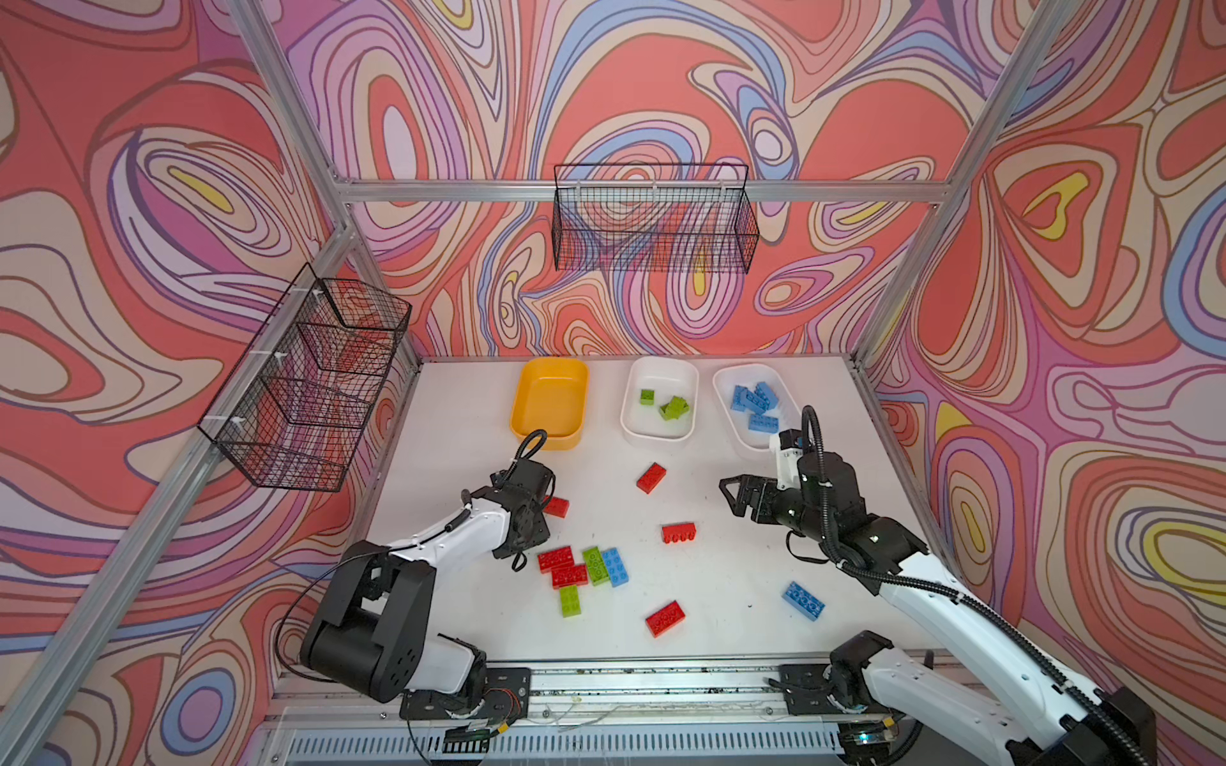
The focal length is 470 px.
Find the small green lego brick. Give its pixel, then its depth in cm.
(678, 406), 108.9 cm
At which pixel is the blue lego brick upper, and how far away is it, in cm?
(742, 398), 111.4 cm
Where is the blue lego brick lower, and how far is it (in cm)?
(760, 402), 111.6 cm
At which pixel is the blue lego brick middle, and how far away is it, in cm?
(761, 424), 108.5 cm
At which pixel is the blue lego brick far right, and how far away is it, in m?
(802, 601), 0.825 m
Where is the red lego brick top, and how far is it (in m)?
(648, 482), 0.990 m
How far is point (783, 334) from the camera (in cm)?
124.6
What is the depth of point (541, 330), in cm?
122.4
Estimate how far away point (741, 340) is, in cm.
126.3
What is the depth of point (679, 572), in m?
0.88
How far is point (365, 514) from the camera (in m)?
1.01
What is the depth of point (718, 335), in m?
1.25
